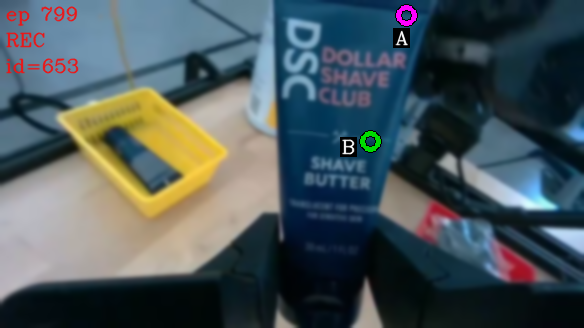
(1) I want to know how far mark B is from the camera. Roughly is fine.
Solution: 8 cm
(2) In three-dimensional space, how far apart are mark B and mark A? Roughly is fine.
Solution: 3 cm
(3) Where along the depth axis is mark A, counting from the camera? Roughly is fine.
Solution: 7 cm
